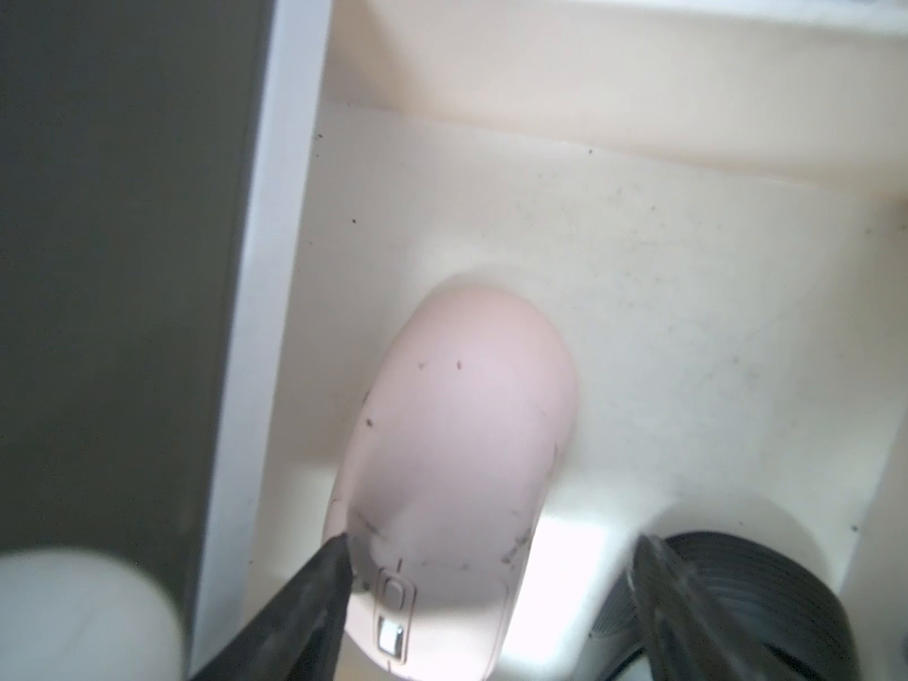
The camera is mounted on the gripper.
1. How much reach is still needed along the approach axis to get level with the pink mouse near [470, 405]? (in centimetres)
1.5 centimetres.
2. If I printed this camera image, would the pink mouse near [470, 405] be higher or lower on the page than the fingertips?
Higher.
